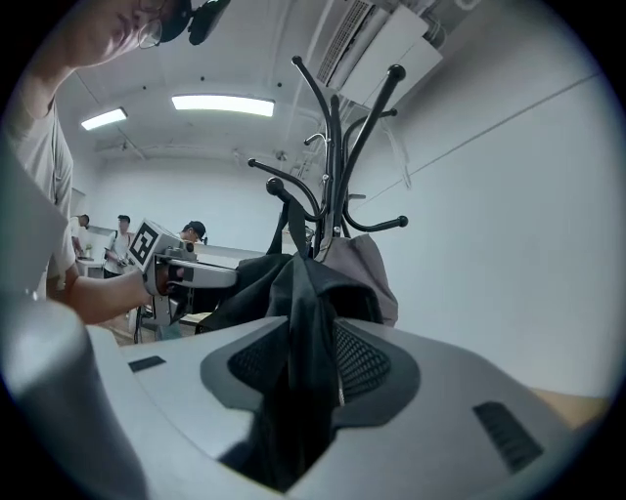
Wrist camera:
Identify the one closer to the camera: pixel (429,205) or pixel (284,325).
pixel (284,325)
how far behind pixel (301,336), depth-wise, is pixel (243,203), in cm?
222.0 cm
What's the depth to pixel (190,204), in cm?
200.9 cm
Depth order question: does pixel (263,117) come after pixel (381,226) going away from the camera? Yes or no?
yes
